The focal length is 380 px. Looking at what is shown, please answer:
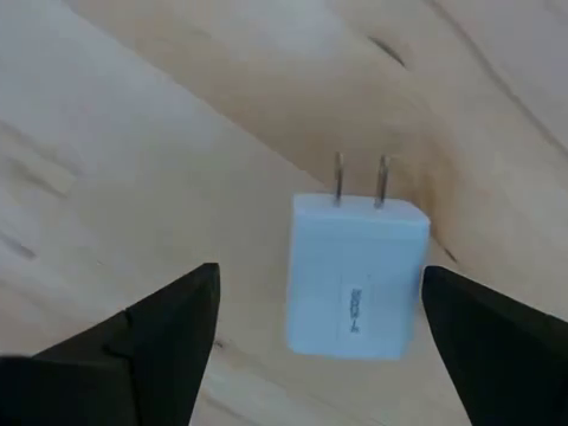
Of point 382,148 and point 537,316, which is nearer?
point 537,316

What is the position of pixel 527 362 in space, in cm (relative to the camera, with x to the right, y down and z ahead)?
(4.3, 2.6, 6.6)

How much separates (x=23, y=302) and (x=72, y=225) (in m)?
0.04

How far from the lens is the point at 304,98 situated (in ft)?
0.40

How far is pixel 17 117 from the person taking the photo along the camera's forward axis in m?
0.13

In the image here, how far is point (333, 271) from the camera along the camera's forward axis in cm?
11.0

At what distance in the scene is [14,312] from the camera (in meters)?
0.15

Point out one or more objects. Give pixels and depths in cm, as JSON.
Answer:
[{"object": "white plug-in charger cube", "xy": [357, 290], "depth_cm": 11.0}]

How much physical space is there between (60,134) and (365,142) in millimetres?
102

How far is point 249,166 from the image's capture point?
0.13 metres

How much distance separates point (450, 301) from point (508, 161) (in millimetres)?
63

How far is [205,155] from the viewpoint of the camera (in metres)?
0.13

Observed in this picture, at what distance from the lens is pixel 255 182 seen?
13.1cm

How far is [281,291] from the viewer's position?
14.2 centimetres

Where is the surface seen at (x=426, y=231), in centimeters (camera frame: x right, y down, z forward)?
(4.0, 0.5, 10.6)

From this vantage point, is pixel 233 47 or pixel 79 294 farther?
pixel 79 294

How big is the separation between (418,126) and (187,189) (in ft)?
0.26

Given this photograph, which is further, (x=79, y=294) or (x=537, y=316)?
(x=79, y=294)
